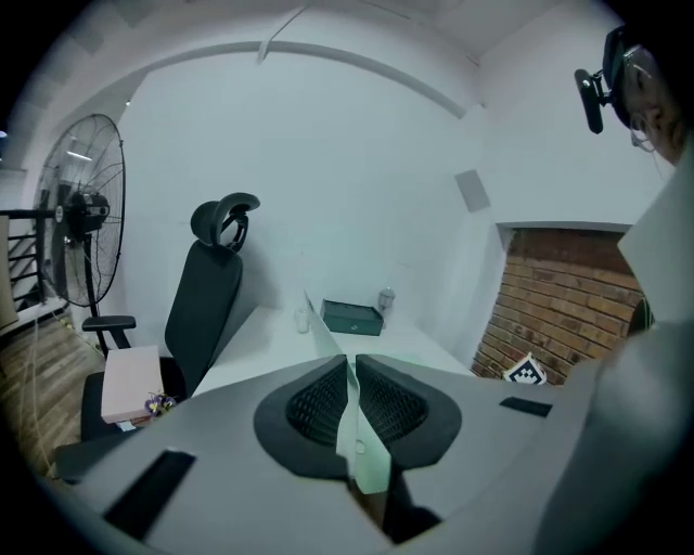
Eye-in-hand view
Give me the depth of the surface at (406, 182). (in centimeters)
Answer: 68.1 centimeters
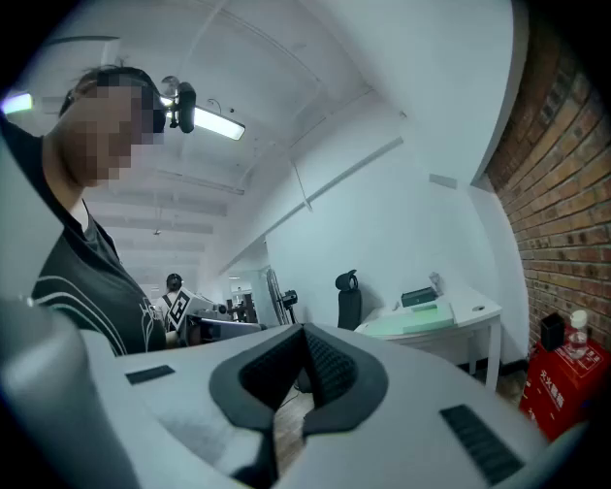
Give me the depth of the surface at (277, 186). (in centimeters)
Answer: 213.9 centimeters
